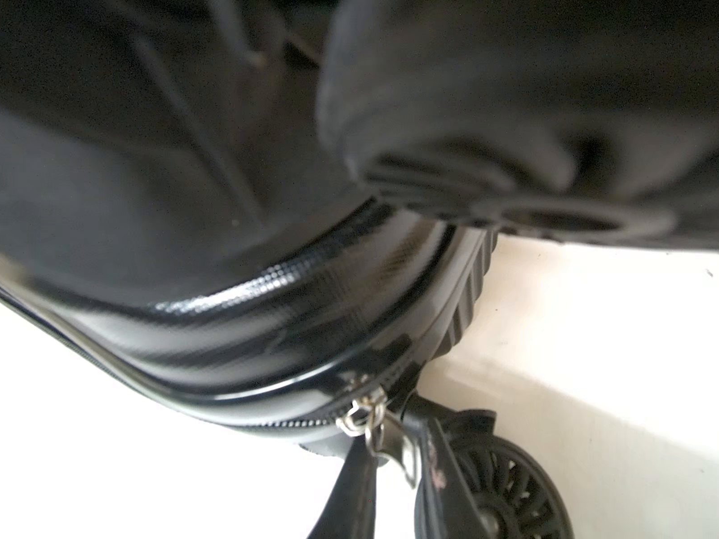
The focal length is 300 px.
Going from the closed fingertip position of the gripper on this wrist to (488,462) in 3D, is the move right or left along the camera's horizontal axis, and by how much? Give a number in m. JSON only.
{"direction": "right", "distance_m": 0.042}

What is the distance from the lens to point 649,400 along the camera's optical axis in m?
0.137

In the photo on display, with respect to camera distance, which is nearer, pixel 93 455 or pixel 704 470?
pixel 704 470

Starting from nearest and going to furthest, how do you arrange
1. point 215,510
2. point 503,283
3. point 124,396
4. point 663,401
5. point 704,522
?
1. point 704,522
2. point 663,401
3. point 215,510
4. point 503,283
5. point 124,396

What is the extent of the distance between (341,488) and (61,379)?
1.056 feet

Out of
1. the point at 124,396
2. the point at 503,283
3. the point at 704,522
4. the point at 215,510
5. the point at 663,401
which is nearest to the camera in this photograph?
the point at 704,522

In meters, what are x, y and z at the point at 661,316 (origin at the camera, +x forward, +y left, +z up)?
(0.158, -0.175, -0.025)

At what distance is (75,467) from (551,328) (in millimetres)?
319

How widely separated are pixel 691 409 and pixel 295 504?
0.659 feet

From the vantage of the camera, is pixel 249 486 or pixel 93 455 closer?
pixel 249 486

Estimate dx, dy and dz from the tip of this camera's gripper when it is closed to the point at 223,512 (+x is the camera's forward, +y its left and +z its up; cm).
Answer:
(7.7, 8.2, -7.2)

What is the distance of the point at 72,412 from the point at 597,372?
1.191ft

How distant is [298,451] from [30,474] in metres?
0.195

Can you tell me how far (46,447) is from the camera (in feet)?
0.780

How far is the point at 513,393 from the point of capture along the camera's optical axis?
0.160 metres

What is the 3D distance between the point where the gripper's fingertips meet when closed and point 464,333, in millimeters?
112

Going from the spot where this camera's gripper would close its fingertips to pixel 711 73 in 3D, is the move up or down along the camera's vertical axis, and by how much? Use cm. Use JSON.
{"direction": "up", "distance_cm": 6.8}

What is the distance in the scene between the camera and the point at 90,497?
0.202 metres

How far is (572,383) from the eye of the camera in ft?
0.502

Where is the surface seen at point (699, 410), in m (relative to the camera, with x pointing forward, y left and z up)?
(0.129, -0.162, -0.063)

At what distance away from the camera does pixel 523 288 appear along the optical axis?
198 mm

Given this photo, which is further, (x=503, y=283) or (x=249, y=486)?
(x=503, y=283)

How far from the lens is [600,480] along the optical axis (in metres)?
0.126

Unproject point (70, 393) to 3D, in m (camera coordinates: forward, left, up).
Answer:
(0.266, 0.228, -0.092)

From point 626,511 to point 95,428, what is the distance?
12.66 inches

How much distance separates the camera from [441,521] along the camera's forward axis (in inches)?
2.53

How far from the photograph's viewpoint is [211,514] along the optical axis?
17.3 cm
